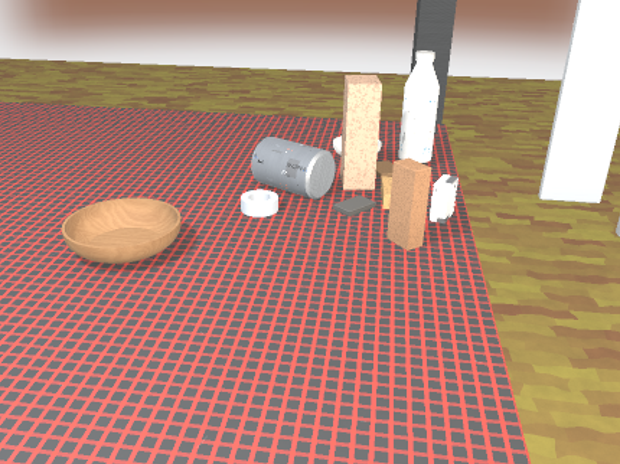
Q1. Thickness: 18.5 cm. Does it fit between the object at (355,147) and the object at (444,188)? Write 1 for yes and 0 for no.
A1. 0

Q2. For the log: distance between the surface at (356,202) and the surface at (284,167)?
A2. About 11.6 cm.

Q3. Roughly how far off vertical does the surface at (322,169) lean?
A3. About 0 degrees.

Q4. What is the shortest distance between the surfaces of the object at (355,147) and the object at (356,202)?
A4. About 3.9 cm.

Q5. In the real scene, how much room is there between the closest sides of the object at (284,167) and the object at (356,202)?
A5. About 3.6 cm.

